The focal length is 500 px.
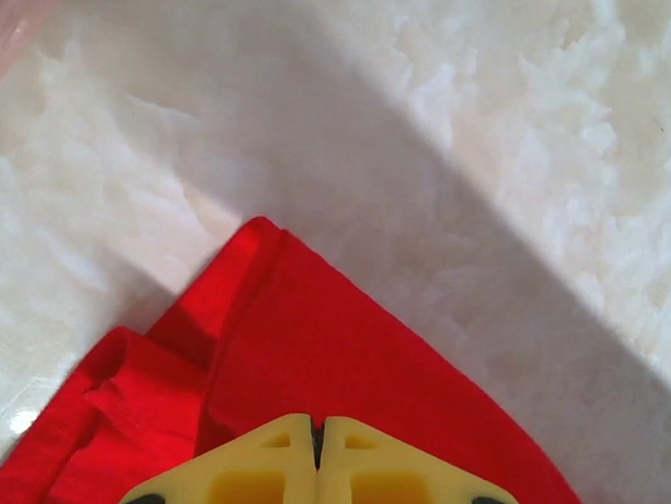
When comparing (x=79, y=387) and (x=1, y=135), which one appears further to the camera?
(x=79, y=387)

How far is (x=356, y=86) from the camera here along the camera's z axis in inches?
7.23

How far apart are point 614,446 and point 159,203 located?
29.9 centimetres

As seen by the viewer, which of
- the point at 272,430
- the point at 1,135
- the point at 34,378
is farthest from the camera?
the point at 34,378

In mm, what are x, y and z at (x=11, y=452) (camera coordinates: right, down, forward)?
(-113, 70, 166)

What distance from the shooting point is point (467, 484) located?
0.219ft

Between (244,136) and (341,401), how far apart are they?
0.384 ft

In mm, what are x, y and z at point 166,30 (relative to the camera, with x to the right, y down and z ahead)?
(-53, -70, 155)

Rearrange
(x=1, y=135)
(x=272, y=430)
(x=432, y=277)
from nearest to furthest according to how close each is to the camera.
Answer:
(x=272, y=430)
(x=1, y=135)
(x=432, y=277)

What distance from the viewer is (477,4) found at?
0.194 meters

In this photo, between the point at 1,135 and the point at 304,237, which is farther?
the point at 304,237

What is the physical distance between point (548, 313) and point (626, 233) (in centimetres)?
5.9

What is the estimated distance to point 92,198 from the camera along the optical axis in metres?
0.158

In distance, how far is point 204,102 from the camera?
16.5 cm

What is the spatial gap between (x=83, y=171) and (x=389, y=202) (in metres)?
0.112

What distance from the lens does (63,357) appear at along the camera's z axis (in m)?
0.167

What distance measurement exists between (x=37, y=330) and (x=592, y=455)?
30.3 cm

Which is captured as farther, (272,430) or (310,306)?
(310,306)

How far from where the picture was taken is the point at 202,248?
0.176m

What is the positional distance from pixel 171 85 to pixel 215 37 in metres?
0.021

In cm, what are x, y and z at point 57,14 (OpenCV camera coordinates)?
(-8.2, -7.0, 14.3)

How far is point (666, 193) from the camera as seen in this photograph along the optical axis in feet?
0.861

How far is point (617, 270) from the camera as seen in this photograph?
26.3cm
